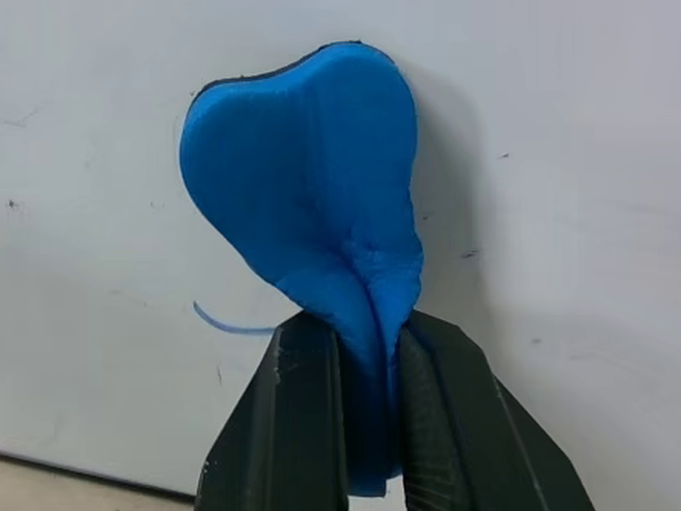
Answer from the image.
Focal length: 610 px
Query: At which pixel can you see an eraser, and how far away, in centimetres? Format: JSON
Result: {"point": [311, 210], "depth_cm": 8.7}
